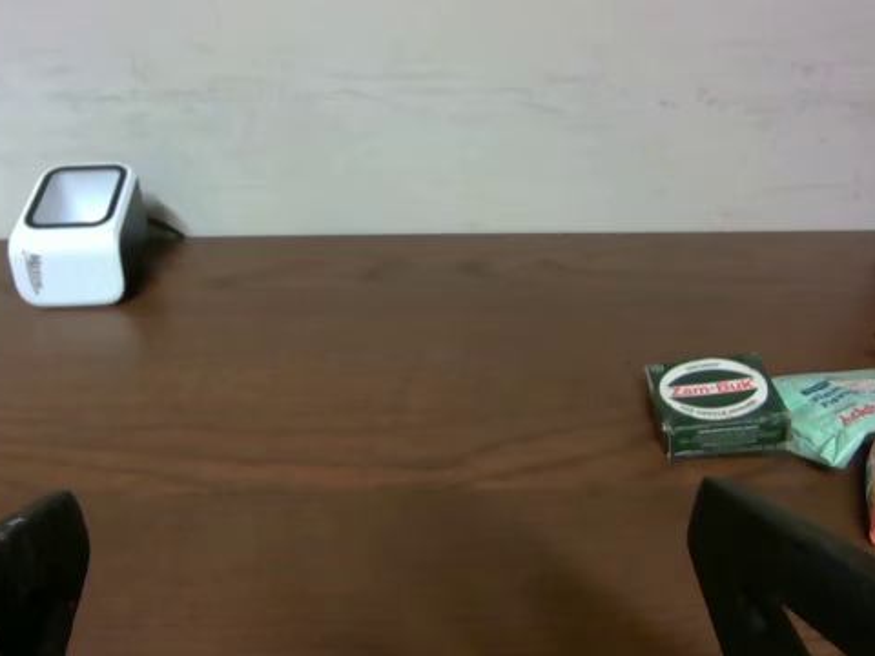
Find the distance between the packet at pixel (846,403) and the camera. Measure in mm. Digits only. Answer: 339
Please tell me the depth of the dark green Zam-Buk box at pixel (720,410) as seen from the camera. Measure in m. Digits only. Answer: 0.334
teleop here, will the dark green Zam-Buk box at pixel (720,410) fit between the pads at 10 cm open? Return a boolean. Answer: true
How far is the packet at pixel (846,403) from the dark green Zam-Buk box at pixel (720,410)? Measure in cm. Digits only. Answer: 7.7
